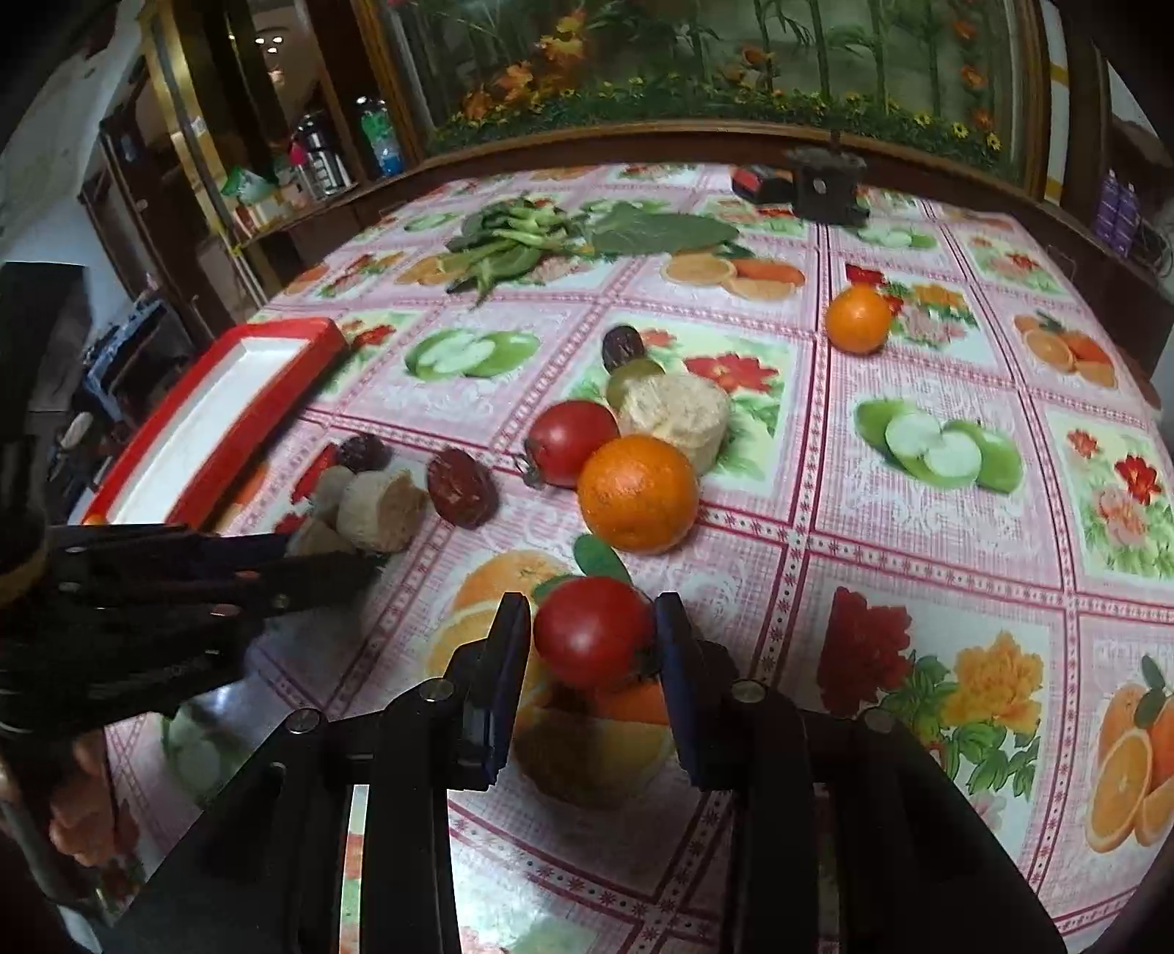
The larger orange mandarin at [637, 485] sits 12 centimeters from the camera.
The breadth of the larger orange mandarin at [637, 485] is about 3 centimeters.
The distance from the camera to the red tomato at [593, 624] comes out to 10 centimeters.
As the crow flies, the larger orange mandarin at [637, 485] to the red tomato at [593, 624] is 4 centimeters.
